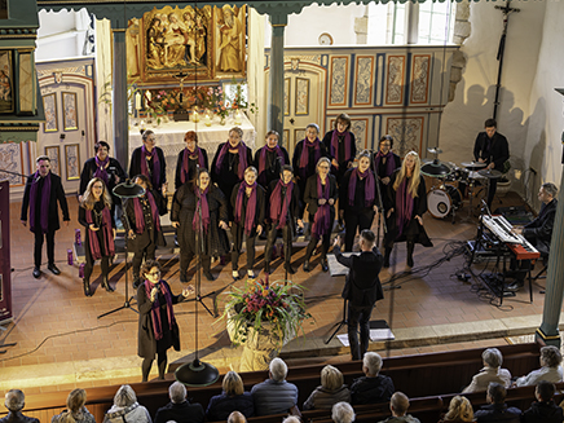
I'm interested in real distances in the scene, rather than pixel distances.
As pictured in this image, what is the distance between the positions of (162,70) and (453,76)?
511cm

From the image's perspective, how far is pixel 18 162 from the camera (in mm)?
14410

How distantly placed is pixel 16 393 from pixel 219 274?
5.20 meters

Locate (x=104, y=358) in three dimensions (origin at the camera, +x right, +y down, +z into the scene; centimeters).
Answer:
(-206, 171, 1040)

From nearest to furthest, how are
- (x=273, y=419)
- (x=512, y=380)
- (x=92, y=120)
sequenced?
(x=273, y=419)
(x=512, y=380)
(x=92, y=120)

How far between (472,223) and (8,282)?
744 cm

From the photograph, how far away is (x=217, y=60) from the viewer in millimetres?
14604

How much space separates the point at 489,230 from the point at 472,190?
2534 mm

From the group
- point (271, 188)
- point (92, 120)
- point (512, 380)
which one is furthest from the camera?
point (92, 120)

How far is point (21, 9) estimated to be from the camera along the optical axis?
906 cm

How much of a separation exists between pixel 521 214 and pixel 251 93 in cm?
470

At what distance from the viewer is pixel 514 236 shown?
1210 centimetres

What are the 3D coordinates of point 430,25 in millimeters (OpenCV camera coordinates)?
(2732, -3442, 16734)

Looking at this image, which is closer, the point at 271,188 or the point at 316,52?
the point at 271,188

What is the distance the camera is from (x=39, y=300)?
11.6 m

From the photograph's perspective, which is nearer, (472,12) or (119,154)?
(119,154)

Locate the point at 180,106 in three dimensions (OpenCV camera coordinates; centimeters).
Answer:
(-161, -166, 1419)

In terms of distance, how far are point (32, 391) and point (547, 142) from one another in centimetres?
915

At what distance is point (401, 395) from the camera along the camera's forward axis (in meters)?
7.67

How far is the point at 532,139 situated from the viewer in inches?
602

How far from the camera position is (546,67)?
1477 centimetres

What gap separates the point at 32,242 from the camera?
1320cm

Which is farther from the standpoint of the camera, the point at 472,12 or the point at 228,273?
the point at 472,12
